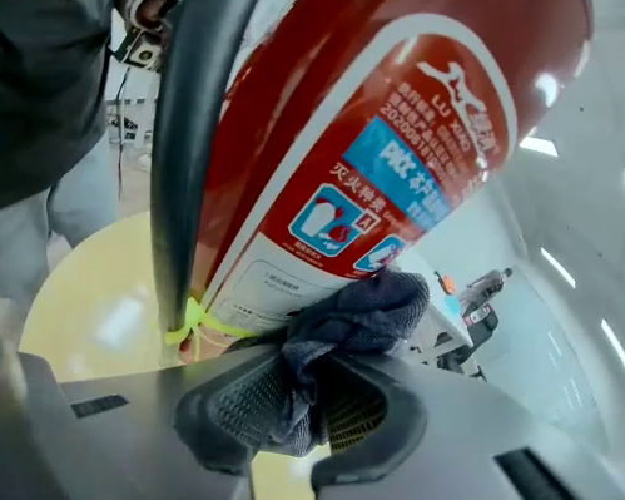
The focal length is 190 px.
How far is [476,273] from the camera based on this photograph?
4.360m

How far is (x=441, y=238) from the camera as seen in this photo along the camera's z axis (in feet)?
14.022

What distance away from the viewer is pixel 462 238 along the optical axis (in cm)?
411.1

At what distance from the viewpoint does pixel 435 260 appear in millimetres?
4547

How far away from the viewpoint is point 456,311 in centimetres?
108.5

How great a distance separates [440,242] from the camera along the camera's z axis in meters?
4.325

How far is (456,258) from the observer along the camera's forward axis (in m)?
4.369
